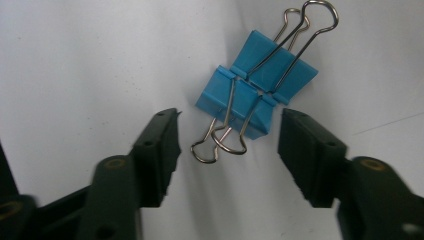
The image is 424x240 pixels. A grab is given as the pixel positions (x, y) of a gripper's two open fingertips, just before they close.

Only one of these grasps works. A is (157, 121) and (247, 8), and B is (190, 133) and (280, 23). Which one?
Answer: B

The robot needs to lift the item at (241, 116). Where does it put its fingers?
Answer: [[205, 53], [289, 124]]

